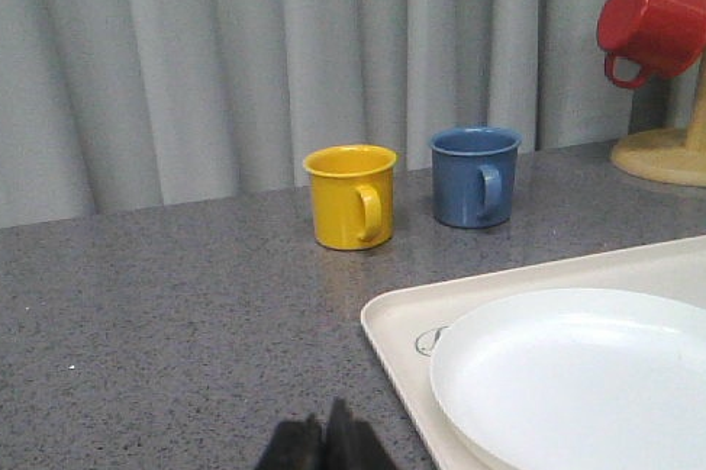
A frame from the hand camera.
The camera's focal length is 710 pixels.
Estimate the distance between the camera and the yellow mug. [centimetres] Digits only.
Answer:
55.9
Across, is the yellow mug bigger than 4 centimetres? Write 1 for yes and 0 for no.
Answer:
1
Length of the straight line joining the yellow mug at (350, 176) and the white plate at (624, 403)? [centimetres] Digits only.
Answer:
27.2
